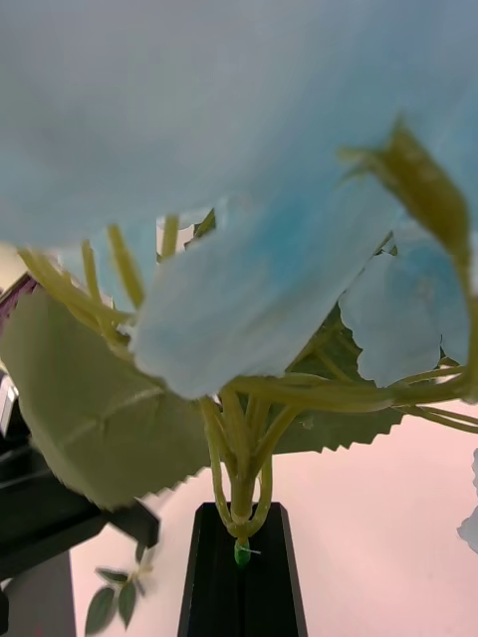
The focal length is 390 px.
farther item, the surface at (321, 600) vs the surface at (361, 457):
The surface at (361, 457)
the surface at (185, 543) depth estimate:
54.7 centimeters
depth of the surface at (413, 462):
40.3 centimeters
